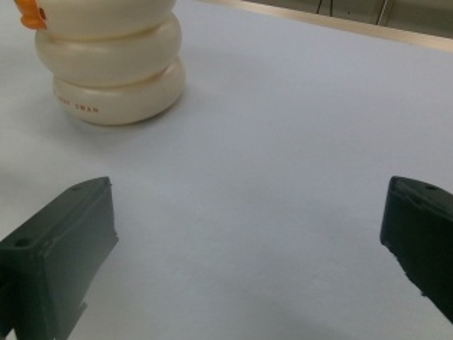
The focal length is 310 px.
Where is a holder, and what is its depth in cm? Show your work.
Location: (111, 64)
Opposite edges: (43, 62), (180, 62)
Size in pixels = 180 - 43 = 137 px
Physical size ≈ 9.3 cm
Depth = focal length · physical size / size in pixels = 310 · 9.3 / 137 = 21.0 cm
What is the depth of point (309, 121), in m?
0.235
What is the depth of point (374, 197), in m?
0.181
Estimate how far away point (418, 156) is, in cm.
20.7
